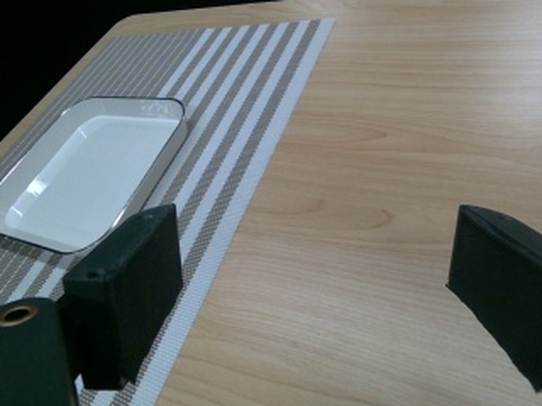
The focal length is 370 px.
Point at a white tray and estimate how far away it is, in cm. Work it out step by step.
Location: (83, 180)
Edges: (28, 241), (157, 98)
Span in the image = sqrt((157 - 28)^2 + (241 - 98)^2) = 193 px
Actual span: about 15.5 cm
Distance from the camera = focal length * actual span / span in the image = 370 * 15.5 / 193 = 29.7 cm
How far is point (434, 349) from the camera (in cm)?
16.5
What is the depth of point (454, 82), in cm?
25.6
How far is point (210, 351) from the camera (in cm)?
19.4
